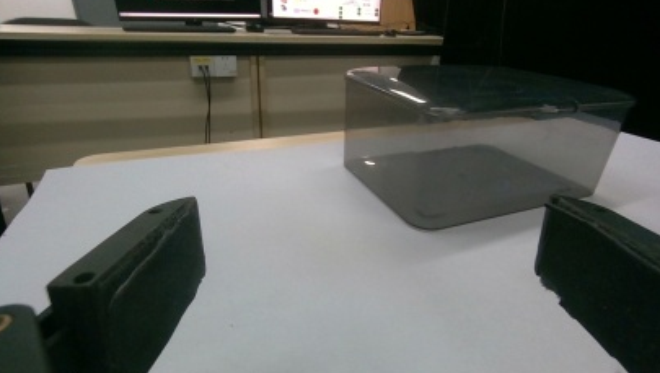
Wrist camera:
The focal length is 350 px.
<question>Estimate the depth separation of point <488, 80> relative to point <333, 241>.
Options: 0.063 m | 0.095 m | 0.042 m</question>
<answer>0.063 m</answer>
<question>Let me know how far beyond point <563, 136> point <261, 17> sits along the viewing direction.
Options: 0.818 m | 2.329 m | 1.380 m</question>
<answer>1.380 m</answer>
<question>Assess if point <276, 276> is at a larger distance from the camera than point <618, 341>.
Options: No | Yes</question>
<answer>Yes</answer>
<question>Between point <563, 136> and point <618, 341>, how far is it?
Options: 0.100 m | 0.273 m | 0.165 m</question>
<answer>0.273 m</answer>
<question>Checking: how far is point <118, 56> from point <488, 80>?
Options: 1.308 m | 2.603 m</question>
<answer>1.308 m</answer>
<question>Give me the depth of point <118, 56>.
Options: 1.224 m | 2.338 m</question>
<answer>1.224 m</answer>
